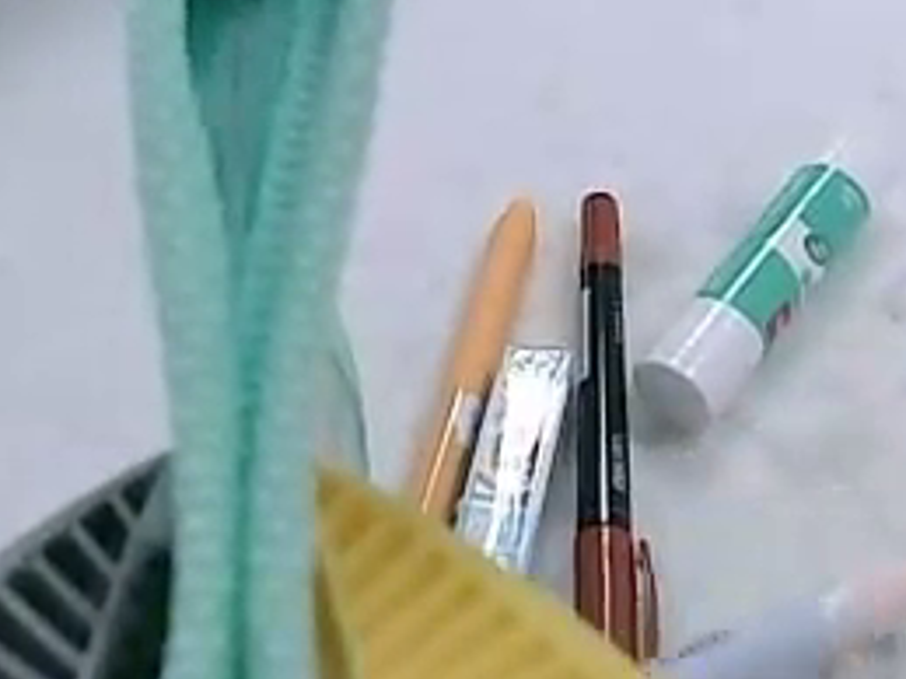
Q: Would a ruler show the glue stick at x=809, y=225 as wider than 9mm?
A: Yes
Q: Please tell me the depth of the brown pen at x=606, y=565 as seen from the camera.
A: About 30.8cm
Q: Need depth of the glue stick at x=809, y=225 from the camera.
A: About 35.2cm
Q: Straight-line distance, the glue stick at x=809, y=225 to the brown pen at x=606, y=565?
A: About 9.5cm
